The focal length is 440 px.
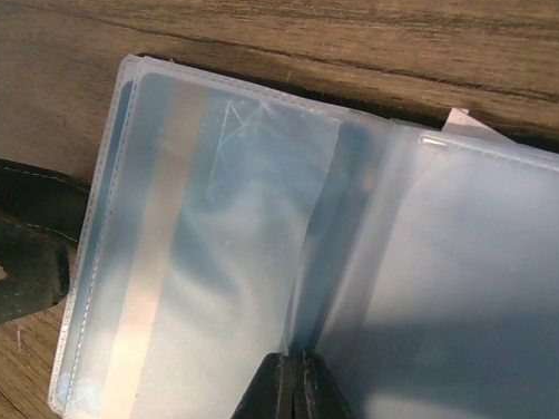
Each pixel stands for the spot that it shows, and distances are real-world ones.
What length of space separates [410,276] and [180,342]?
0.178 feet

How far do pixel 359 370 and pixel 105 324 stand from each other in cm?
6.2

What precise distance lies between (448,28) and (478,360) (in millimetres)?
65

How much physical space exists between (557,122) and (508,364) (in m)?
0.044

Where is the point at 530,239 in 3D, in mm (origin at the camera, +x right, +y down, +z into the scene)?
(43, 5, 74)

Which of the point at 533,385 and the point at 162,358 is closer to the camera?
the point at 533,385

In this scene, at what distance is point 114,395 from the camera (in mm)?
106

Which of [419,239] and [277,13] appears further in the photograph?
[277,13]

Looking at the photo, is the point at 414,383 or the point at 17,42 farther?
the point at 17,42

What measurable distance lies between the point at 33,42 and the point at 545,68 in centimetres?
16.0

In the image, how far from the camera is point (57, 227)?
134mm

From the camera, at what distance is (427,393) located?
0.262 ft

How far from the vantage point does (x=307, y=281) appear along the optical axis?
8.9 centimetres

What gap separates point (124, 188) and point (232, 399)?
55mm

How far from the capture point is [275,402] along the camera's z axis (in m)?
0.070

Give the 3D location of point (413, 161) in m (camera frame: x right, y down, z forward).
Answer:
(0.025, -0.009, 0.082)

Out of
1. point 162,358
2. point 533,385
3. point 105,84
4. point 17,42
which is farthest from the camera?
point 17,42

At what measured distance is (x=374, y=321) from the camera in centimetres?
8.5

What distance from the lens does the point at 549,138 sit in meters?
0.078

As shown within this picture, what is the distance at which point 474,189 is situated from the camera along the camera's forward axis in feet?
0.255

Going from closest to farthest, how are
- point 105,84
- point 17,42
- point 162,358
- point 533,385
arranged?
point 533,385
point 162,358
point 105,84
point 17,42

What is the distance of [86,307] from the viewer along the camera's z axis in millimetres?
107

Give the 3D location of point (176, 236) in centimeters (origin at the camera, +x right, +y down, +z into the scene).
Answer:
(-2.3, 0.6, 9.9)
